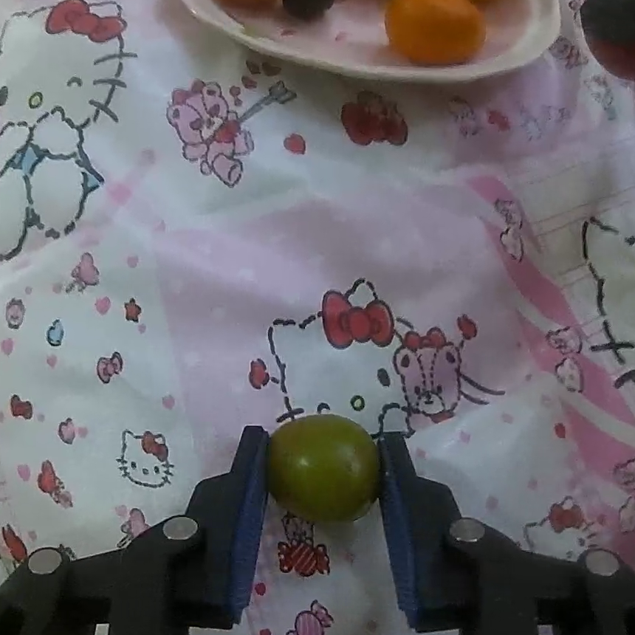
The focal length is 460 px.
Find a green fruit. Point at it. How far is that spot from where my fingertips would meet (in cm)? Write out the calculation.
Where the fingertips would meet: at (320, 447), depth: about 13.1 cm
Green fruit: at (323, 468), depth: about 10.8 cm
Ahead = object depth - fingertip depth = 10.8 - 13.1 = -2.3 cm
Right of the fingertips: about 0.1 cm
Down from the fingertips: about 0.0 cm
Total distance = sqrt(ahead^2 + right^2 + down^2) = sqrt((-2.3)^2 + 0.1^2 + 0.0^2) = 2.3 cm
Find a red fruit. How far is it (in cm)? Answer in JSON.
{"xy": [625, 58], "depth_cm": 10.3}
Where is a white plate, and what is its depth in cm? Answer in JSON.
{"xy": [529, 43], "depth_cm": 16.2}
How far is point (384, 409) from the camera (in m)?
0.143
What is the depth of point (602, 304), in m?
0.155
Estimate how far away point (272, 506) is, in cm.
13.0
